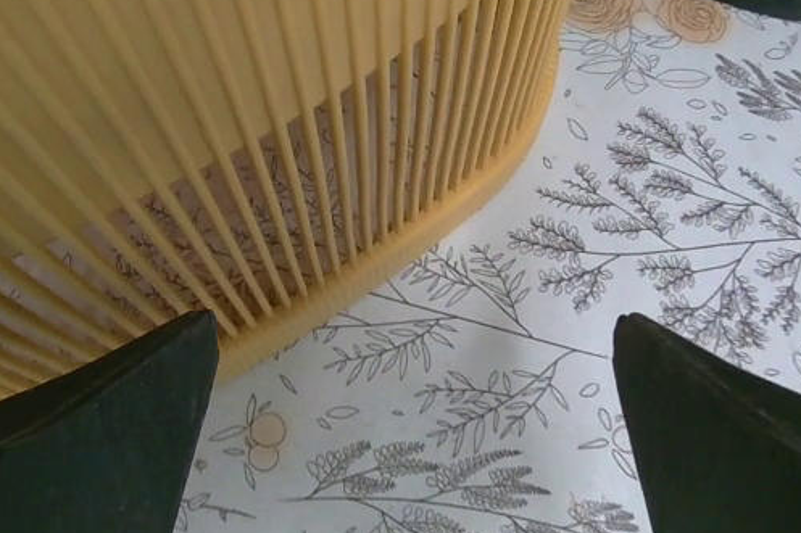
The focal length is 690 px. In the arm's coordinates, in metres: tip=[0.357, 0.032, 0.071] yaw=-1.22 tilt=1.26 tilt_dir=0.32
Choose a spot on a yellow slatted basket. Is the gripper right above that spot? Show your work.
Yellow slatted basket: at (145, 76)
Going straight down, the gripper lands at: (401, 381)
Error right in the image ≈ -0.044 m
Error up in the image ≈ 0.020 m
Image right, in the arm's axes = (cos(yaw), sin(yaw)) = (cos(-1.22), sin(-1.22)) = (0.344, -0.939)
Image up, in the arm's axes = (-sin(yaw), cos(yaw)) = (0.939, 0.344)
Move = error right × image right + error up × image up = -0.044 × (0.344, -0.939) + 0.020 × (0.939, 0.344) = (0.004, 0.048) m
New position = tip + move = (0.357, 0.032) + (0.004, 0.048) = (0.361, 0.080) m
Distance to move = √(0.004² + 0.048²) = 0.048 m
Lined up (within 0.02 m)? 0.048 ≥ 0.02, so no
